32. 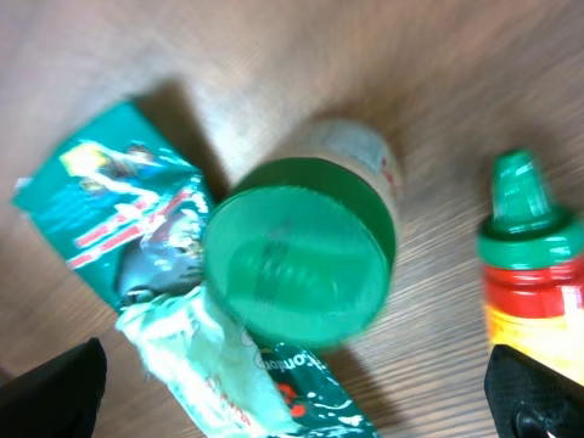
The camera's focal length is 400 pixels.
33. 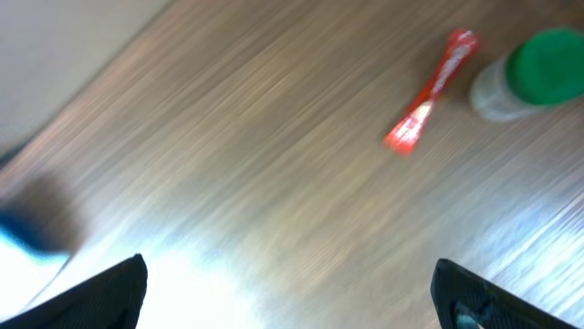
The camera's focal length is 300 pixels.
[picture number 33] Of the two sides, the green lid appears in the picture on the right.
